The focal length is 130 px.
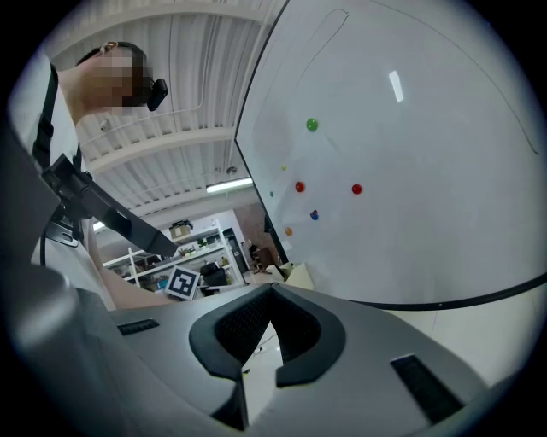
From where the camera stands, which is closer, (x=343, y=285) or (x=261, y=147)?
(x=343, y=285)

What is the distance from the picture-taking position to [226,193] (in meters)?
3.570

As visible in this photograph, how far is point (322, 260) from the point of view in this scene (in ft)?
1.263

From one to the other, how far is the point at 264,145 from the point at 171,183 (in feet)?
9.345

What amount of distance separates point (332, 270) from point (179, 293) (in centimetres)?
40.8

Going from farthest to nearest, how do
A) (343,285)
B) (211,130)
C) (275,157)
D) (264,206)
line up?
(211,130), (264,206), (275,157), (343,285)

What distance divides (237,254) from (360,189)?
20.055 ft

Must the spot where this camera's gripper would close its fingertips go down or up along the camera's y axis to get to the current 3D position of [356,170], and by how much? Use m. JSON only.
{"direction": "up", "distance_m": 0.145}

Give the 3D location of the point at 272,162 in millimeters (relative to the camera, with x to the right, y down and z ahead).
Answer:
(-6, -202, 474)

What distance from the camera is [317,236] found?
0.379 meters

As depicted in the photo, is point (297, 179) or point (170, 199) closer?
point (297, 179)

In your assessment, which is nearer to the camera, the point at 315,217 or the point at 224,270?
the point at 315,217

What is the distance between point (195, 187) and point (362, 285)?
352.7 centimetres

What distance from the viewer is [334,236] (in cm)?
32.6

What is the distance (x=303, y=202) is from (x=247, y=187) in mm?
3770

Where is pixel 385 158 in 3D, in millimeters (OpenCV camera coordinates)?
(199, -102, 177)

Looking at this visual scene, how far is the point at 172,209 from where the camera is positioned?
2821 mm

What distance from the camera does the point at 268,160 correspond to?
1.602ft

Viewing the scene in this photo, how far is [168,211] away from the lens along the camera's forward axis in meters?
2.771

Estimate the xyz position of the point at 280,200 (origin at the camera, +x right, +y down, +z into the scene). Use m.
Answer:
(0.026, -0.057, 0.491)

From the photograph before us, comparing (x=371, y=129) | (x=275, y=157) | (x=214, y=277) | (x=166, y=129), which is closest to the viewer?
(x=371, y=129)

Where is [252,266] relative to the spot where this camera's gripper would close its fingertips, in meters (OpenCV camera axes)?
(-1.049, 2.513, 5.974)

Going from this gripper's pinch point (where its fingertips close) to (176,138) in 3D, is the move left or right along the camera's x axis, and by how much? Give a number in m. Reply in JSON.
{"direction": "left", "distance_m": 1.391}

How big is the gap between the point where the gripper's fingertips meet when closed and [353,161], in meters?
0.267

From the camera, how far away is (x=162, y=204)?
2.551m

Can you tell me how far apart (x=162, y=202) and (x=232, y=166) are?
1944 mm

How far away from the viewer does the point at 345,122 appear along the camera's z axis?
213mm
